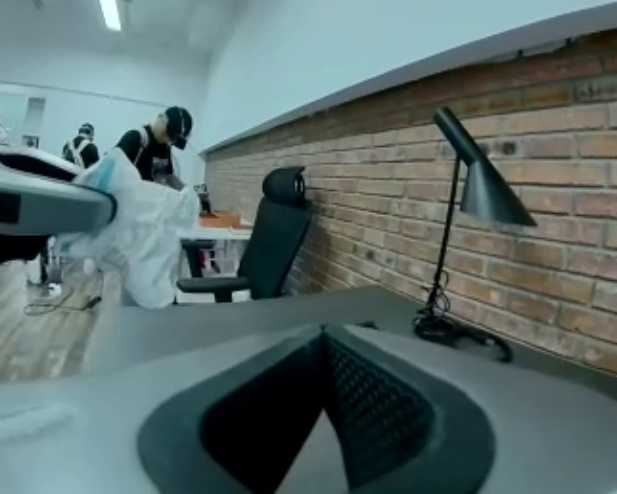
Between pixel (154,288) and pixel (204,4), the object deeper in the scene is pixel (204,4).
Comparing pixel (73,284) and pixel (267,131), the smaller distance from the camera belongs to pixel (267,131).
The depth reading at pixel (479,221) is 0.67 m.
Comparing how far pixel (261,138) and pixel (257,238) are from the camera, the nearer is pixel (257,238).
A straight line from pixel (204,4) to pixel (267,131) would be 2.42 m long.
